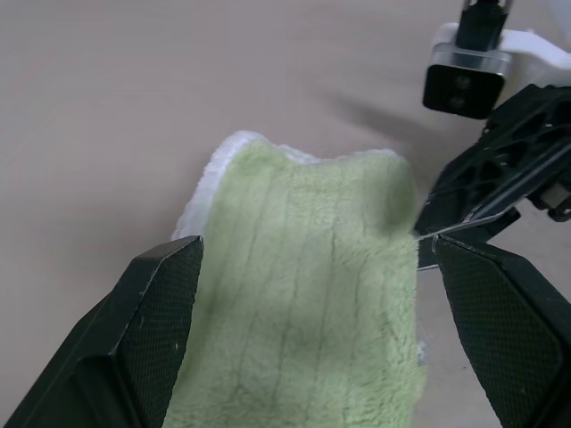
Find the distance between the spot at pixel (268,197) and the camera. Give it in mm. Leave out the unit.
167

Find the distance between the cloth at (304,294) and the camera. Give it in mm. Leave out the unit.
136

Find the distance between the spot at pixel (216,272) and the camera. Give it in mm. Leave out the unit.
142

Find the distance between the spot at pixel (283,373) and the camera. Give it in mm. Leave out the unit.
119

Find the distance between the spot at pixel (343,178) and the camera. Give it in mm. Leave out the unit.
174

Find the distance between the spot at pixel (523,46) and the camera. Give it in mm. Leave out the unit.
170

